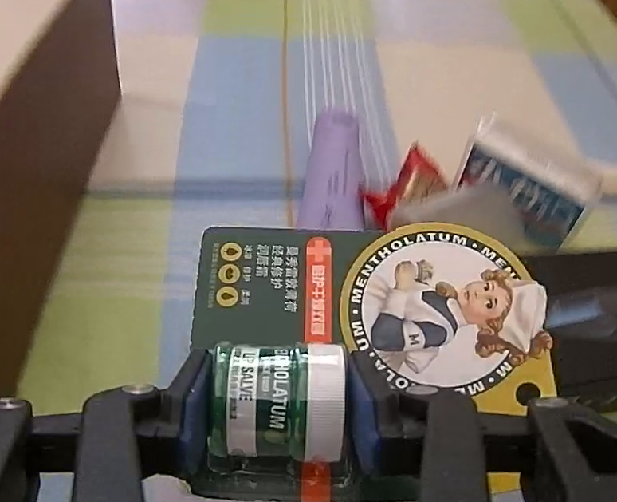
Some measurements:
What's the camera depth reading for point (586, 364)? 25 centimetres
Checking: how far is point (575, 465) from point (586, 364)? 20 centimetres
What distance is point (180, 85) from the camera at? 42 centimetres
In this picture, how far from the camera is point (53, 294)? 30 centimetres
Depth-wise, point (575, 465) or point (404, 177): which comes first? point (575, 465)
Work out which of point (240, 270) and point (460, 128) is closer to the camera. point (240, 270)
